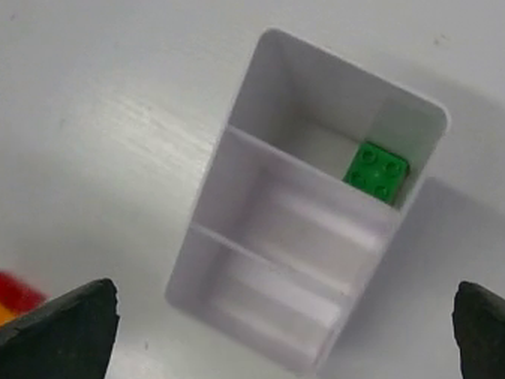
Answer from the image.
Tell me: does a rightward step of the gripper take it away from the green lego near (378,170)?
no

Taking the green lego near (378,170) as the reference point, is the tray near (219,173) to the right or to the left in the picture?
left

Would the fingertips overshoot the tray near (219,173) if the gripper advanced 30 centimetres?
yes

